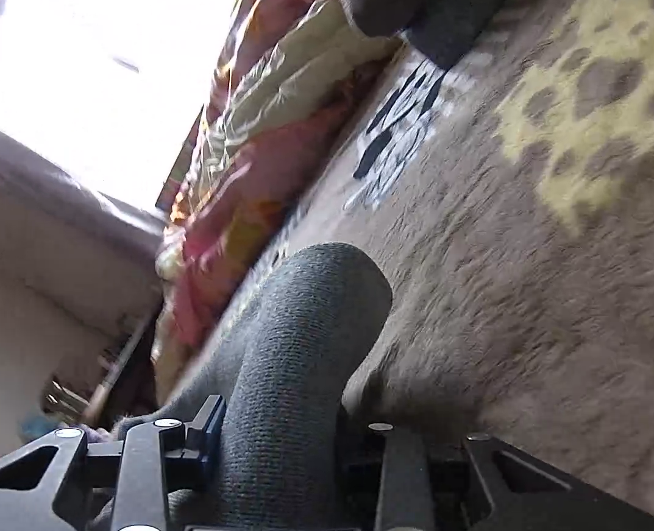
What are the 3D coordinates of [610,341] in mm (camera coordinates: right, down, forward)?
(69, 16, 93)

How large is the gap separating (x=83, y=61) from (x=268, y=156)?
1515 mm

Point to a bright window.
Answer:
[108,35]

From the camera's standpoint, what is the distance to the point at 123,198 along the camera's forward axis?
6.322 feet

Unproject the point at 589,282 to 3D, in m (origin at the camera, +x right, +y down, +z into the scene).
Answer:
(0.072, 0.003, 0.109)

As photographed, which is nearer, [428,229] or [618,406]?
[618,406]

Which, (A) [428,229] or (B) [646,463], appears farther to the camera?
(A) [428,229]

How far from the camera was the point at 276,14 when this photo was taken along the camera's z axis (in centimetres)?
85.1

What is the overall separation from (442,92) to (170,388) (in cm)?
107.2

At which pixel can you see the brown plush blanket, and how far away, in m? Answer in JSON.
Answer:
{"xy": [584, 285], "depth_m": 0.110}

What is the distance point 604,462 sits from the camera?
0.08m

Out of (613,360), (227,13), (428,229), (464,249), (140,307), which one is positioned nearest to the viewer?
(613,360)

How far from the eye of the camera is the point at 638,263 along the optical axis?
0.308ft

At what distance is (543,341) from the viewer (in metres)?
0.12

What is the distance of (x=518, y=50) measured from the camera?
0.770ft

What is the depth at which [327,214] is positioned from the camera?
49.3cm

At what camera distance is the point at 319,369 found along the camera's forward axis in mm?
112

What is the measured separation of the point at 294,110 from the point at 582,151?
659 mm

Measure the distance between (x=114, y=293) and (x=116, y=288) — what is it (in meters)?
0.04
